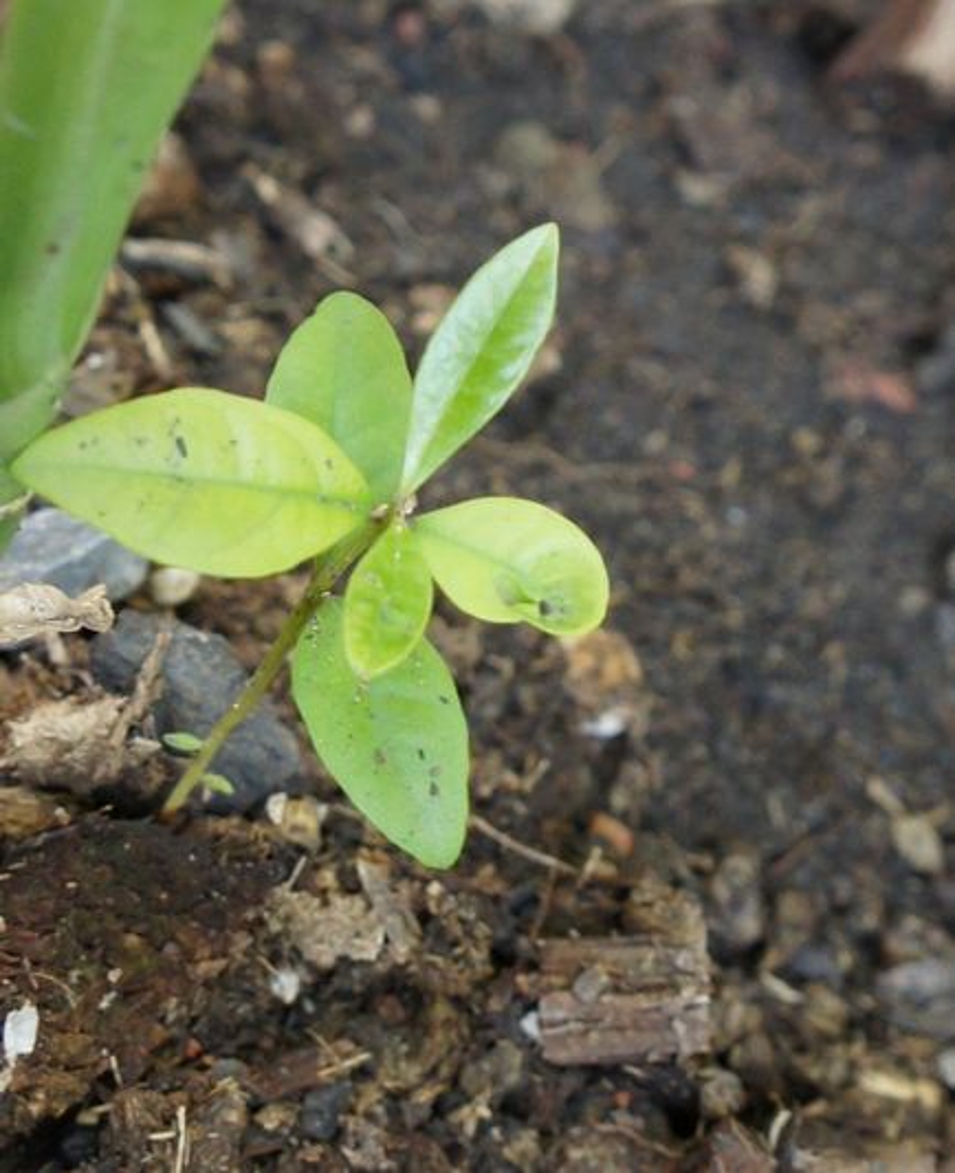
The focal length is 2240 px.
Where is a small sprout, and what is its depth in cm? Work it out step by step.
Position in the image: (353, 524)
Endpoints: (304, 322), (427, 863)
Apparent size = √((427 − 304)² + (863 − 322)²) = 555 px
Real size ≈ 6.9 cm
Depth = focal length × real size / apparent size = 2240 × 6.9 / 555 = 27.8 cm
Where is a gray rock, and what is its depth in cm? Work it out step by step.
Position in the image: (203, 703)
Endpoints: (117, 621), (293, 788)
Apparent size = √((293 − 117)² + (788 − 621)²) = 243 px
Real size ≈ 3.5 cm
Depth = focal length × real size / apparent size = 2240 × 3.5 / 243 = 32.3 cm
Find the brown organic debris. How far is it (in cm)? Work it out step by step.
Position in the image: (626, 998)
Endpoints: (540, 1013), (707, 984)
Apparent size = √((707 − 540)² + (1013 − 984)²) = 169 px
Real size ≈ 2.5 cm
Depth = focal length × real size / apparent size = 2240 × 2.5 / 169 = 33.1 cm
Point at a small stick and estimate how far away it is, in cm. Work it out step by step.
Position in the image: (520, 848)
Endpoints: (471, 821), (575, 876)
Apparent size = √((575 − 471)² + (876 − 821)²) = 118 px
Real size ≈ 1.8 cm
Depth = focal length × real size / apparent size = 2240 × 1.8 / 118 = 34.2 cm
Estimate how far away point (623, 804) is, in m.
0.366
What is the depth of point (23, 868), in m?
0.299
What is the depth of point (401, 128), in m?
0.449
